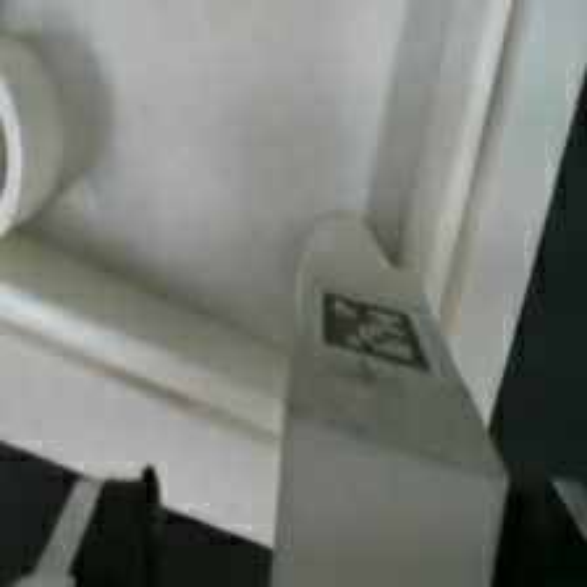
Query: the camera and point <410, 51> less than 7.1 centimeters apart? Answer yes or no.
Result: no
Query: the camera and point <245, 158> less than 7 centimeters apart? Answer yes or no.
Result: no
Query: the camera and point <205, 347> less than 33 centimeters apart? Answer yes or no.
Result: yes
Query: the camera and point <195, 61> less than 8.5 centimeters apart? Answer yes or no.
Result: no
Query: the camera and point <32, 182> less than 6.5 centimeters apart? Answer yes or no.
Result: no
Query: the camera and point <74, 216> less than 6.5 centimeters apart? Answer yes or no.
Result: no
